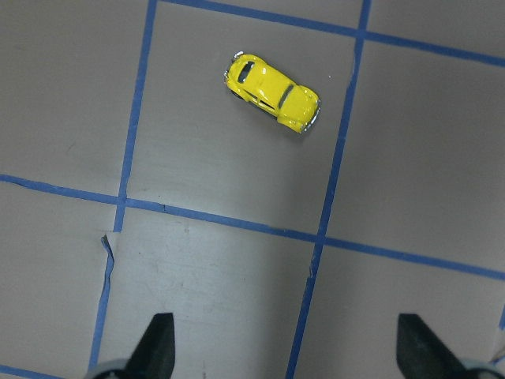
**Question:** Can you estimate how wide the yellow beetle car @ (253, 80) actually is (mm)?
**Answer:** It's about 44 millimeters across.

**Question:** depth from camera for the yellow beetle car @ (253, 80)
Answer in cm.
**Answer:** Somewhere near 39.8 centimeters.

